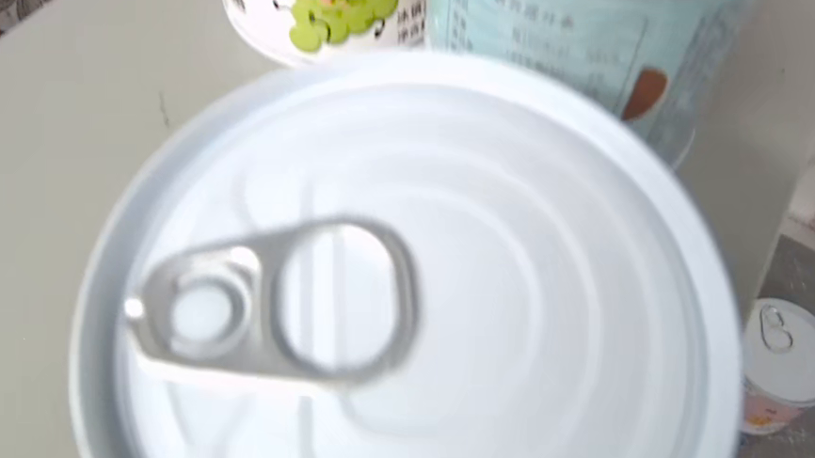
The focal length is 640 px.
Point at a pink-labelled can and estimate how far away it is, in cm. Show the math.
Position in the image: (788, 348)
Opposite edges: (791, 422), (793, 303)
Span in the image = sqrt((793 - 791)^2 + (422 - 303)^2) = 119 px
Physical span: about 8.0 cm
Distance = focal length * physical span / span in the image = 640 * 8.0 / 119 = 43.0 cm
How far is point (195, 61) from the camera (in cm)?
18.4
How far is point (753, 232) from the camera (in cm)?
15.4
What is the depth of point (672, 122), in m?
0.139
